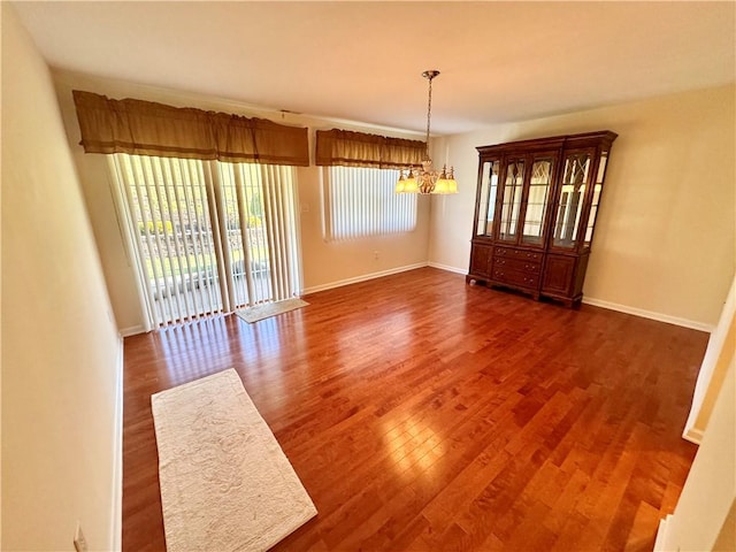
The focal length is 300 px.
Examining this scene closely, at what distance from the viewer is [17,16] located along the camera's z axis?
5.34 feet

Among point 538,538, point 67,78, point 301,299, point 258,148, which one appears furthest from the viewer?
point 301,299

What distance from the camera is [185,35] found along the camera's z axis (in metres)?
1.87

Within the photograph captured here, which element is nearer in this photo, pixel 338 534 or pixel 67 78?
pixel 338 534

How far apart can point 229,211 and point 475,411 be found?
3.28 meters

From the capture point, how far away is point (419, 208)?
571cm

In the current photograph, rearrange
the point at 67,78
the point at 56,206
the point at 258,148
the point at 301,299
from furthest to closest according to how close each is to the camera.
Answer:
the point at 301,299 → the point at 258,148 → the point at 67,78 → the point at 56,206

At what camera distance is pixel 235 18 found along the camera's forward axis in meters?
1.70

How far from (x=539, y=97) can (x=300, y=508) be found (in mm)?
4026

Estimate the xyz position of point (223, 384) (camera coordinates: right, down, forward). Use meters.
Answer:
(-1.16, 0.87, 2.43)

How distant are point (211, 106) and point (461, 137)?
384cm

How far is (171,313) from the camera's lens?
11.3 ft

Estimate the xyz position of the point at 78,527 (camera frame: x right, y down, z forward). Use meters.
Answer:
(-0.98, 0.85, 1.02)

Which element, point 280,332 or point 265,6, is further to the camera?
point 280,332

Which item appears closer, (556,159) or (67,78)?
(67,78)

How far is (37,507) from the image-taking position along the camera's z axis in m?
0.77

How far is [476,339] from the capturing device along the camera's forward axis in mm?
3119

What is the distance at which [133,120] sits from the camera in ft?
9.11

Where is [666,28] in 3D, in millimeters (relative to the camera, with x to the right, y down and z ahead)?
(1770, -1470, 1788)

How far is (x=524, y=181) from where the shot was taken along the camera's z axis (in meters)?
4.08

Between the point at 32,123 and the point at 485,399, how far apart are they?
10.5 ft

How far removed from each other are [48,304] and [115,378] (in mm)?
1483

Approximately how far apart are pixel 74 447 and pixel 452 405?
204cm
